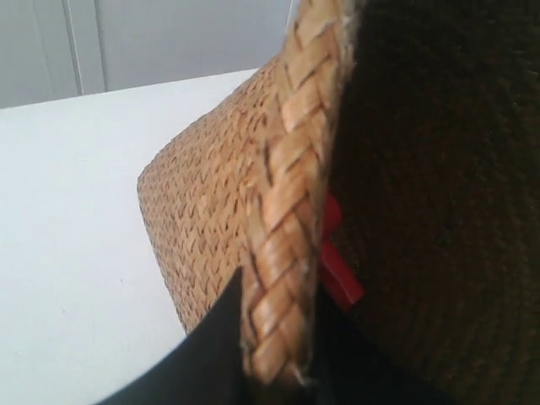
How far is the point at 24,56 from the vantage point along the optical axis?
543mm

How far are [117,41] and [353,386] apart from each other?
0.623 m

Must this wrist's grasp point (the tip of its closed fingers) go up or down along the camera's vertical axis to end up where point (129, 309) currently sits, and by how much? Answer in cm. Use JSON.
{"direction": "down", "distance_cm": 9.2}

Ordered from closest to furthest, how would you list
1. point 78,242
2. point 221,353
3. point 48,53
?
point 221,353
point 78,242
point 48,53

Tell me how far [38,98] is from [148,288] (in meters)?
0.341

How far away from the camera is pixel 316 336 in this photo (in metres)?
0.078

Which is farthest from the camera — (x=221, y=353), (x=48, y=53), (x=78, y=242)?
(x=48, y=53)

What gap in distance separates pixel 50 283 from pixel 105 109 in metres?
0.313

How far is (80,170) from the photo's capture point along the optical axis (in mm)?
542

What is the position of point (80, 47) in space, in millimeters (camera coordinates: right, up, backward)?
(-256, 186, -572)

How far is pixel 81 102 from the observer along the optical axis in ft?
2.119

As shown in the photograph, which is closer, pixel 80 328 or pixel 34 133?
pixel 80 328

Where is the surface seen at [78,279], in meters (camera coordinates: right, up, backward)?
(-0.194, -0.098, -0.427)

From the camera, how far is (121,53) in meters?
0.609

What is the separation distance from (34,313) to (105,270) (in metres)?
0.074

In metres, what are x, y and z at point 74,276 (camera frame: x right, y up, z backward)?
(-0.199, -0.095, -0.430)

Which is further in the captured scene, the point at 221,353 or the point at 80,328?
the point at 80,328

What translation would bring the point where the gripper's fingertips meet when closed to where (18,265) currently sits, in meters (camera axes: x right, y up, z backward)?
(-0.256, -0.051, -0.308)

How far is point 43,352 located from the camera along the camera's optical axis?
371 mm

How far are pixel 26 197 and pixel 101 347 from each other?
218mm

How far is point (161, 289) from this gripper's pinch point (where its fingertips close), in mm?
343

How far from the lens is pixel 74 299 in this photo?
411mm

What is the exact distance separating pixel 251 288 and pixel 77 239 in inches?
17.52

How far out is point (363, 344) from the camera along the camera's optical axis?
75 millimetres

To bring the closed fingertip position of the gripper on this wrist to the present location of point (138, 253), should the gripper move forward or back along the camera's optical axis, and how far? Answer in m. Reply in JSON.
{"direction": "forward", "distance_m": 0.342}

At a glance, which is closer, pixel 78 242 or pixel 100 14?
pixel 78 242

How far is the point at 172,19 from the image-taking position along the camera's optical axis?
0.612 meters
